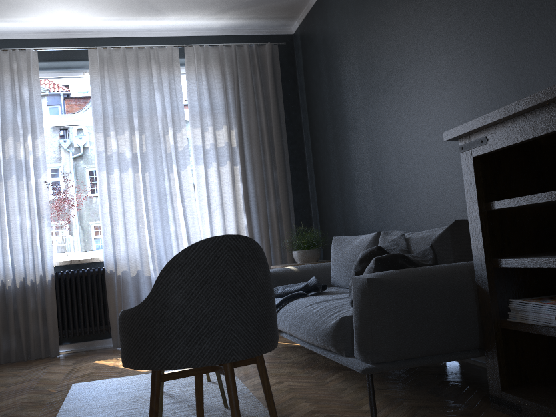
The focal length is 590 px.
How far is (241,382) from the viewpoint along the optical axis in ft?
11.1

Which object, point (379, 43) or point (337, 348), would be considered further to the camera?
point (379, 43)

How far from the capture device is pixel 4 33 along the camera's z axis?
17.8 feet

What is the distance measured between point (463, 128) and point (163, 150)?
3608mm

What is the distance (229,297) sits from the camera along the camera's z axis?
82.9 inches

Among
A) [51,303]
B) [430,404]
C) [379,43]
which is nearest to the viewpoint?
[430,404]

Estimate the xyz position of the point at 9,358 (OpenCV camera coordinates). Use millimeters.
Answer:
(-2335, 1305, 5050)

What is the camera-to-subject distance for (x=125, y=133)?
5.47m

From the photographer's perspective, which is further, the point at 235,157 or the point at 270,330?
the point at 235,157

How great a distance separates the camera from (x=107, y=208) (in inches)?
211

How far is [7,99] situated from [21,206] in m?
0.98

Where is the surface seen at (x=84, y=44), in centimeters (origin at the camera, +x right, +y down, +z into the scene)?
(-185, -157, 562)

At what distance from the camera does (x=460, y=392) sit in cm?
274

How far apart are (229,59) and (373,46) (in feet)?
6.27

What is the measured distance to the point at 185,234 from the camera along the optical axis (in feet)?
18.0

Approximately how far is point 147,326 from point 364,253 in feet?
4.10

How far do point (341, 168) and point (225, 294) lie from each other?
3.16 metres

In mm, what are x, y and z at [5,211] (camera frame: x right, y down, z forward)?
(-2406, 26, 5154)

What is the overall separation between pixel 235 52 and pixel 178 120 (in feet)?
2.89

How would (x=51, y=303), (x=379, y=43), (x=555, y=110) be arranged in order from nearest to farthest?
(x=555, y=110) < (x=379, y=43) < (x=51, y=303)

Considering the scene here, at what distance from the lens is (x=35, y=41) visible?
18.1ft

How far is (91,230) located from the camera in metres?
5.68
